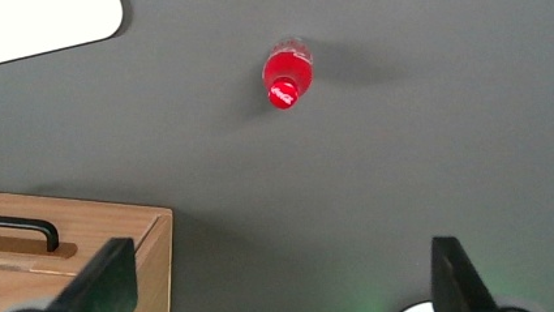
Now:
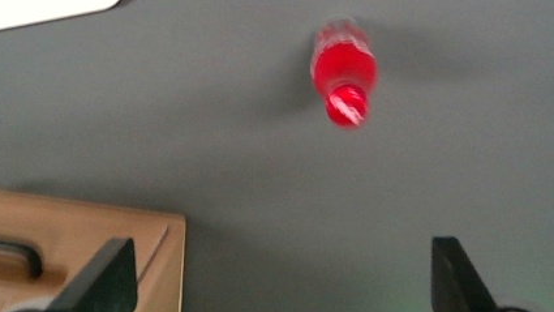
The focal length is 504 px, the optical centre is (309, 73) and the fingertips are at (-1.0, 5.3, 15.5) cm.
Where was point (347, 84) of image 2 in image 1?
[284, 79]
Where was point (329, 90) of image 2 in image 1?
[270, 86]
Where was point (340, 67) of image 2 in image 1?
[280, 68]
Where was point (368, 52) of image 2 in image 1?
[304, 59]
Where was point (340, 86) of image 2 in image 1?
[279, 81]
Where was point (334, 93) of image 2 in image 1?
[274, 86]
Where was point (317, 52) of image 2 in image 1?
[267, 61]
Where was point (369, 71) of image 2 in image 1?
[304, 71]
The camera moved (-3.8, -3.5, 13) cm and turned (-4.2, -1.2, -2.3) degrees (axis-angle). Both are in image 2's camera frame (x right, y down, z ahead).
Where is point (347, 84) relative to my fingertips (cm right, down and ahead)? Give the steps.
Same point in image 1: (284, 79)
Lens distortion: small
With the camera's turn undone = (284, 79) rotated by (4.2, 1.2, 2.3) degrees = (295, 41)
Shift in x = 295 - 347 = -52 px
Pixels from centre = 295 - 309 = -14 px
Depth = (focal length × move right - pixels from centre × move ahead) / shift = (504 × (-3.8) - (-14) × 13) / (-52) = (-1915.2 - (-182)) / (-52) = -1733.2 / (-52) = 33.3 cm
Right of the camera = (x - centre x) × depth / focal length = (347 - 309) × 33.3 / 504 = 2.5 cm
Down from the camera = (y - centre y) × depth / focal length = (84 - 73) × 33.3 / 504 = 0.7 cm
From the fingertips = (right, down, depth) - fingertips = (2.5, 0.7, 33.3) - (-1.0, 5.3, 15.5) = (3.5, -4.6, 17.8) cm
Between the fingers? no
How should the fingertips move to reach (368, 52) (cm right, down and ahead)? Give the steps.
Same point in image 1: (304, 59)
Lens distortion: small
With the camera's turn undone = (304, 59) rotated by (4.2, 1.2, 2.3) degrees = (316, 22)
Shift in x = 316 - 368 = -52 px
Pixels from centre = 316 - 309 = 7 px
Depth = (focal length × move right - pixels from centre × move ahead) / shift = (504 × (-3.8) - 7 × 13) / (-52) = (-1915.2 - 91) / (-52) = -2006.2 / (-52) = 38.6 cm
Right of the camera = (x - centre x) × depth / focal length = (368 - 309) × 38.6 / 504 = 4.5 cm
Down from the camera = (y - centre y) × depth / focal length = (52 - 73) × 38.6 / 504 = -1.6 cm
From the fingertips = (right, down, depth) - fingertips = (4.5, -1.6, 38.6) - (-1.0, 5.3, 15.5) = (5.5, -6.9, 23.1) cm
Between the fingers? no
